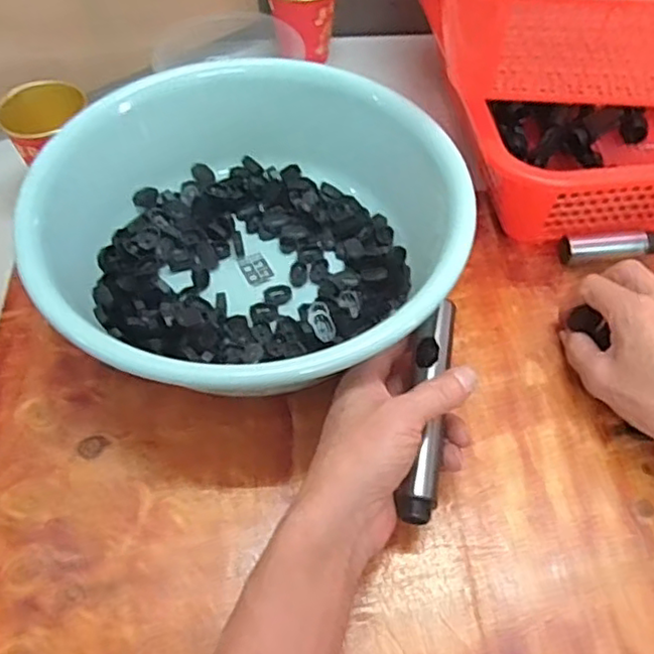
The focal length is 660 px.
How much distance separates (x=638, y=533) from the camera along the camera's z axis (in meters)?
0.412

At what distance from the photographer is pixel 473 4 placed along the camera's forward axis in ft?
1.497

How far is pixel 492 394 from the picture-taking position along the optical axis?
471mm

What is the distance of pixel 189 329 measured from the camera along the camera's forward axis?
471mm

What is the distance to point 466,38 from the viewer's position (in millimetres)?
488

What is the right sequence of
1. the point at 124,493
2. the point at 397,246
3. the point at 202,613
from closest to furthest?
1. the point at 202,613
2. the point at 124,493
3. the point at 397,246

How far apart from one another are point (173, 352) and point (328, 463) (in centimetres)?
15.7

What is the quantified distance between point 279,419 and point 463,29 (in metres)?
0.311

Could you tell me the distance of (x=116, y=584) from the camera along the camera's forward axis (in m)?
0.392

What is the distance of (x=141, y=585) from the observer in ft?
1.284

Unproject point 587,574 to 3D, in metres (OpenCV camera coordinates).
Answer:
(0.159, 0.151, 0.398)

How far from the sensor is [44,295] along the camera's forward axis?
40.1 centimetres

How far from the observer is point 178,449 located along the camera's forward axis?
1.454 feet

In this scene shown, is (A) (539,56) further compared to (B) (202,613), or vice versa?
(A) (539,56)

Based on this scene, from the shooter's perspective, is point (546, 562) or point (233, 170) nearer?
point (546, 562)

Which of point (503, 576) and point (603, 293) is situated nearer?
point (503, 576)

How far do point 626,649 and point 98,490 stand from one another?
1.097 ft

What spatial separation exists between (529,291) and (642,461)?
153 millimetres

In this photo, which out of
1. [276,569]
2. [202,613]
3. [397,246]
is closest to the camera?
[276,569]

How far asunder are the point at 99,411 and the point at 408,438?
226 millimetres

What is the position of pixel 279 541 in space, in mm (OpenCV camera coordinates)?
(-25, 112, 341)

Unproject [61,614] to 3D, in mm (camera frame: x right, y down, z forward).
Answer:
(-156, 169, 383)

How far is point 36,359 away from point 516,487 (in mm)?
352
